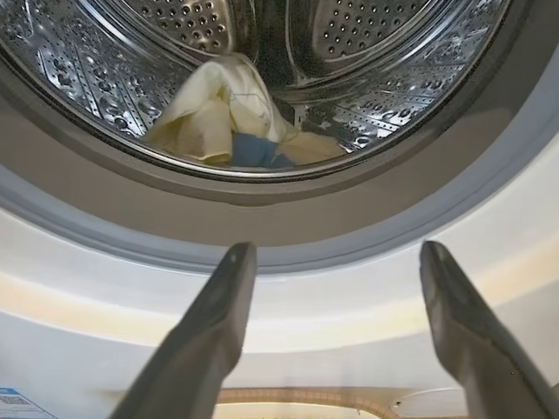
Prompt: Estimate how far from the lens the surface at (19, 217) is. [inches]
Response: Estimated at 10.5 inches.

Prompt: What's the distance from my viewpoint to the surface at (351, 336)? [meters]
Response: Looks like 0.322 meters.

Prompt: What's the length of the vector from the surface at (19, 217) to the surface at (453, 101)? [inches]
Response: Roughly 10.3 inches.

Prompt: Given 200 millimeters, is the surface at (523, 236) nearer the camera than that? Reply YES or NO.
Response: NO.

